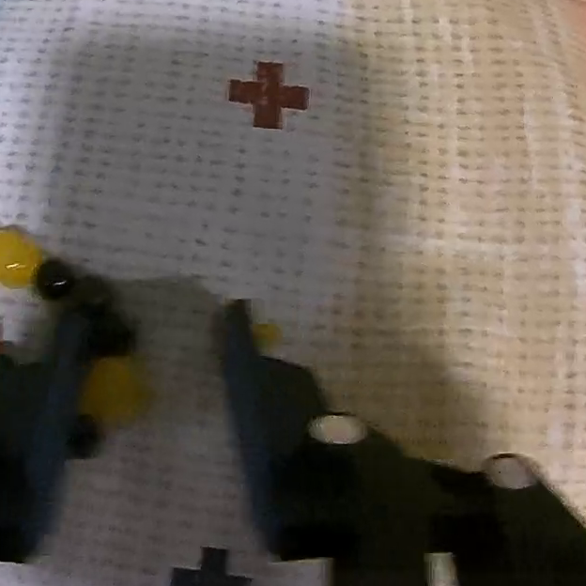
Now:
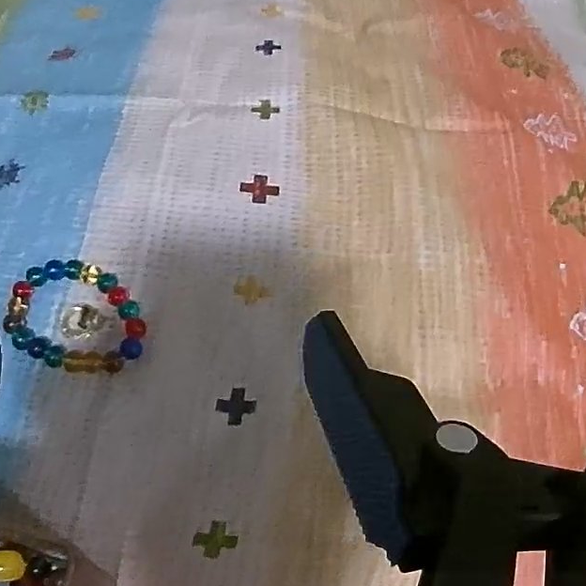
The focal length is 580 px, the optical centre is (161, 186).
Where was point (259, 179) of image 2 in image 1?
[267, 74]
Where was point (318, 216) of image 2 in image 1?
[385, 158]
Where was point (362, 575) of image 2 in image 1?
out of view
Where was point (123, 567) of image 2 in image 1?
out of view
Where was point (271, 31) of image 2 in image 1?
out of view
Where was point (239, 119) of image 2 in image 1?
out of view
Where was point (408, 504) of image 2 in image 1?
on the gripper
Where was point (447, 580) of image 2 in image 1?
on the gripper
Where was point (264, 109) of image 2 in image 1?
out of view
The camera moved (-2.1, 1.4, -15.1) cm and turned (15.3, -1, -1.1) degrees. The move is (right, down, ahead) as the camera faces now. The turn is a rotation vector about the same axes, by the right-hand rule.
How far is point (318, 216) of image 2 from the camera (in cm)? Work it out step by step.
Match in image 1: (385, 158)
Lens distortion: too large to triangulate
Depth by eye ~ 28.1 cm
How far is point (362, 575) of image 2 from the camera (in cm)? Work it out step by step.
Match in image 1: out of view, so can't triangulate
Depth by eye ~ 16.7 cm
